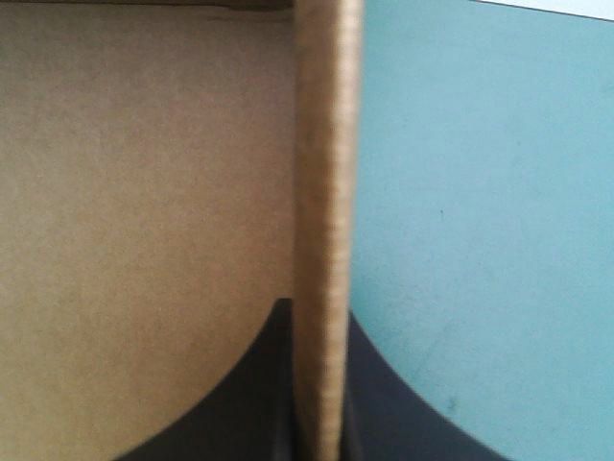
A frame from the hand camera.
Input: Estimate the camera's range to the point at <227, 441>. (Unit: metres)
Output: 0.062
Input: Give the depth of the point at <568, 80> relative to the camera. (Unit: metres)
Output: 0.412
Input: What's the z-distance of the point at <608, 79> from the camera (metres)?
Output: 0.407
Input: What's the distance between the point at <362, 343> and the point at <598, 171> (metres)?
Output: 0.370
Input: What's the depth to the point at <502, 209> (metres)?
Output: 0.385
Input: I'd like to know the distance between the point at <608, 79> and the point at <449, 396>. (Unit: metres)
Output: 0.296
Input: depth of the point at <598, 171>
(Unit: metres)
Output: 0.384
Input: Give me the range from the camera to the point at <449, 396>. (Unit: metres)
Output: 0.347
